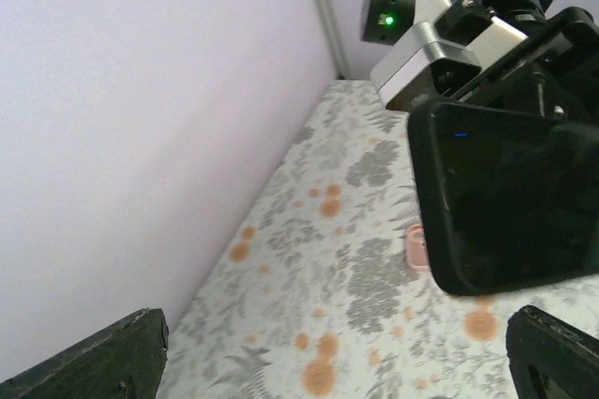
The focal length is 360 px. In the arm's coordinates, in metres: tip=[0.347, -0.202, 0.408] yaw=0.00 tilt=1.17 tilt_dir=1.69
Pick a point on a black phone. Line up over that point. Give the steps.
Black phone: at (531, 215)
Where the gripper would land: below the image
Error right in the image ≈ 0.069 m
Error up in the image ≈ 0.049 m
Image right, in the arm's axes = (cos(yaw), sin(yaw)) = (cos(0.00), sin(0.00)) = (1.000, 0.000)
Image up, in the arm's axes = (-sin(yaw), cos(yaw)) = (0.000, 1.000)
Move = error right × image right + error up × image up = 0.069 × (1.000, 0.000) + 0.049 × (0.000, 1.000) = (0.069, 0.049) m
New position = tip + move = (0.347, -0.202) + (0.069, 0.049) = (0.416, -0.153) m
Distance to move = √(0.069² + 0.049²) = 0.085 m
Lined up already (within 0.02 m)? 0.085 ≥ 0.02, so no
